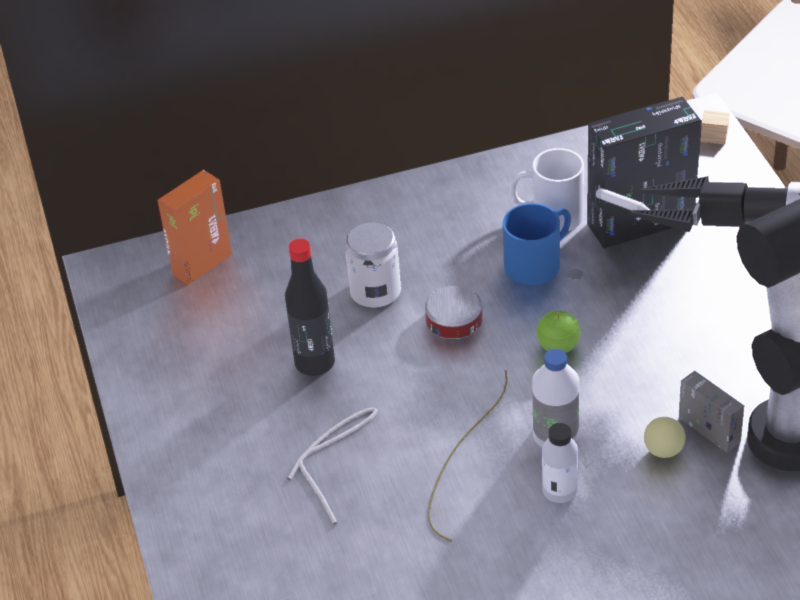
<question>Compare the depth of the mug at (533, 242) and pixel (623, 103). Which is farther?</question>
<answer>pixel (623, 103)</answer>
<question>Compare the depth of pixel (538, 414) and pixel (215, 85). Which is farther?</question>
<answer>pixel (215, 85)</answer>
<question>Compare the depth of pixel (793, 394) and pixel (461, 280). Which is farther?</question>
<answer>pixel (461, 280)</answer>
<question>Compare the depth of pixel (570, 119) and the bottle at (555, 396). Which is farther?</question>
<answer>pixel (570, 119)</answer>
